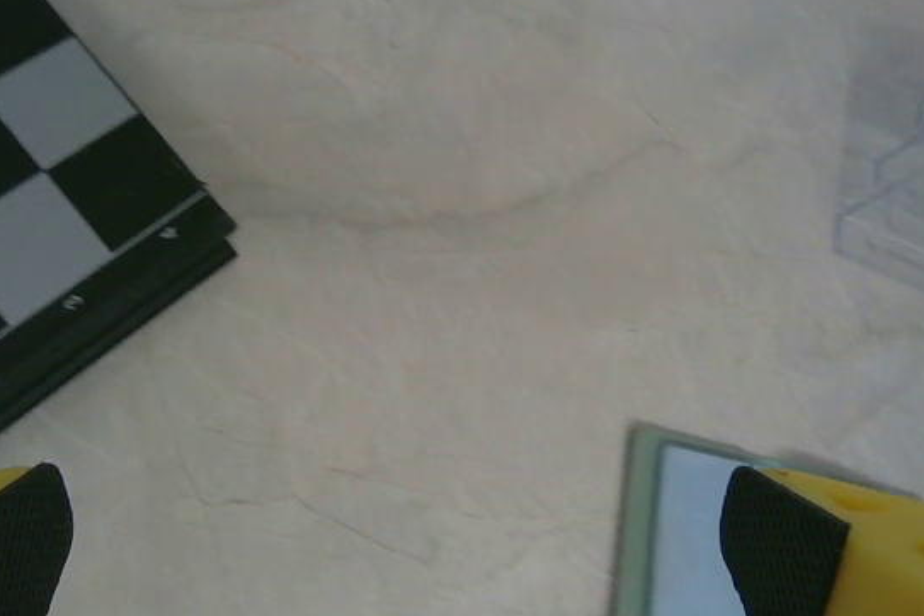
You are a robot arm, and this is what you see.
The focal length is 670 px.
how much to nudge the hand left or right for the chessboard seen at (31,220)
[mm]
Left: 126 millimeters.
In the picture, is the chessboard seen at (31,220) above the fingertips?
Yes.
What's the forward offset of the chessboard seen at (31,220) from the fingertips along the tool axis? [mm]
147 millimeters.
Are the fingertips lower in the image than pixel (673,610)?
No.
